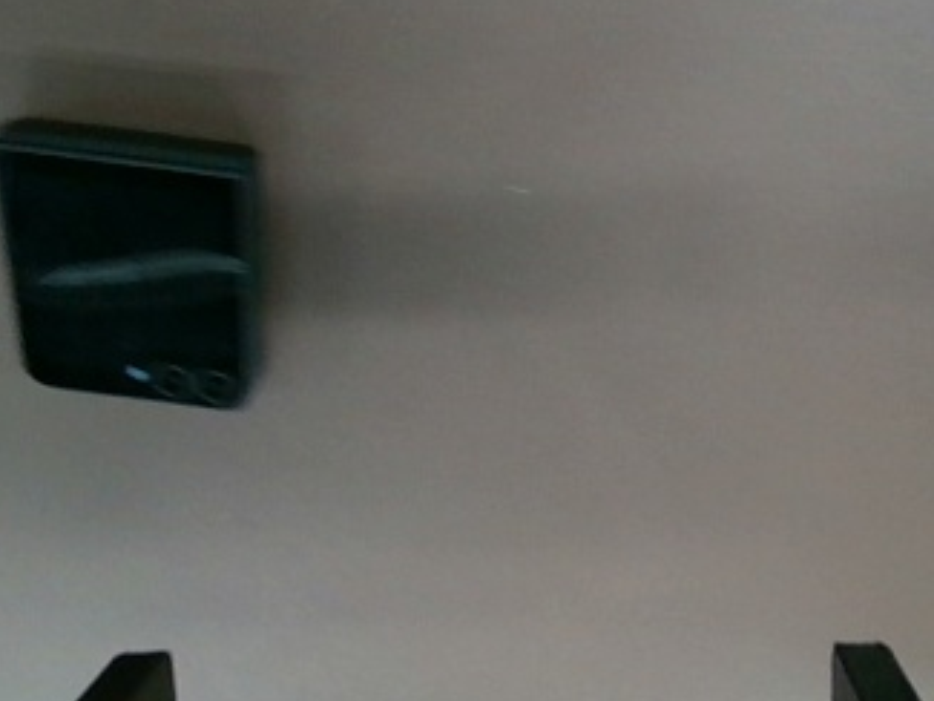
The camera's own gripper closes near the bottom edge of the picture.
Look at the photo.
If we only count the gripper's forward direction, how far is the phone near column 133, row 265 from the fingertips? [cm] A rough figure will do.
Looks like 16 cm.

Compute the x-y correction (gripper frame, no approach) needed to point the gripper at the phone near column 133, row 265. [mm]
Move the gripper 114 mm to the left and 41 mm up.

